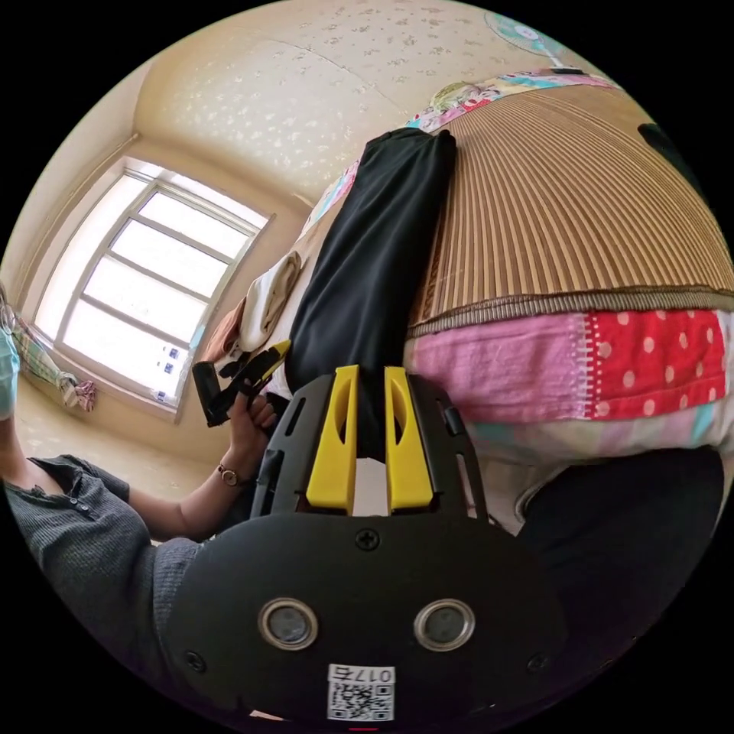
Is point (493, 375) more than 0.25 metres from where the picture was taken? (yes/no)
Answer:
no
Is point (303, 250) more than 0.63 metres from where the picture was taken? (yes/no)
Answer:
yes
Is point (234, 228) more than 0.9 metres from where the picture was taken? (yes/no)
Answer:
yes
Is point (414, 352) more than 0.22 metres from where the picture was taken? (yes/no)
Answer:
no
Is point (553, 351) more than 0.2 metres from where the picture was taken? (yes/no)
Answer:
no
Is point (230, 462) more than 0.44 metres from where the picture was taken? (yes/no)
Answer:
no
